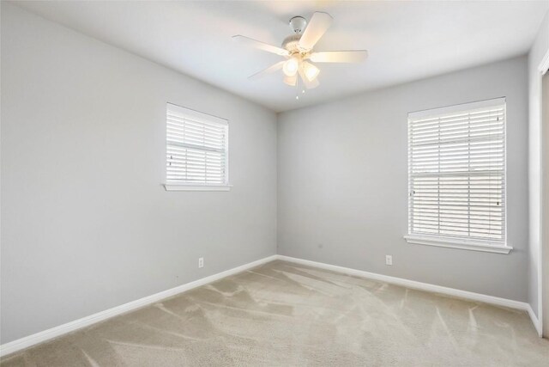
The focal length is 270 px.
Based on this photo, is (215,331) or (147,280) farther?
(147,280)

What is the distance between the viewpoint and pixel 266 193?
15.0 ft

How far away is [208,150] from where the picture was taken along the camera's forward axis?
362 centimetres

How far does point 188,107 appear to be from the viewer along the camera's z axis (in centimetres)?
332

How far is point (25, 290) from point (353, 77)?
381 centimetres

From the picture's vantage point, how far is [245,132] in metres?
4.17

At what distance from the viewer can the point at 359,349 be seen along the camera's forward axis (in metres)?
2.08

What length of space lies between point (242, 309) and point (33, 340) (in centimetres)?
169

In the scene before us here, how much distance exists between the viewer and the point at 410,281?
134 inches

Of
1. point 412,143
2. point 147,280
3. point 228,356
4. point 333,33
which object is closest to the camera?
point 228,356

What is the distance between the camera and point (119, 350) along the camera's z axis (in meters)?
2.06

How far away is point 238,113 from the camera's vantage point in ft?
13.3

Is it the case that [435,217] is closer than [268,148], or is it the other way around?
[435,217]

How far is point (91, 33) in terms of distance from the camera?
7.89ft

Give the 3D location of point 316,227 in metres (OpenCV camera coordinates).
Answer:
(0.68, 0.70, 4.29)

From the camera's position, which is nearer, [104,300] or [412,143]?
[104,300]

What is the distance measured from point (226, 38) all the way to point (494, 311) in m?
3.74

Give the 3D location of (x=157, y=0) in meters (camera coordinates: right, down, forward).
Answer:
(-0.87, -1.36, 1.99)

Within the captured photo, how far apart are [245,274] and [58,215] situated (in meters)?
2.39

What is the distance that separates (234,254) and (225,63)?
258 cm

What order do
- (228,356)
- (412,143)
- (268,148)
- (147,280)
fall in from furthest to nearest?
(268,148) > (412,143) > (147,280) > (228,356)

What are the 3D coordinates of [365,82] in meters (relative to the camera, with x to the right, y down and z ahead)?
(1.18, -1.30, 3.46)

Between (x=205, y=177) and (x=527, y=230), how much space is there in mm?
3643
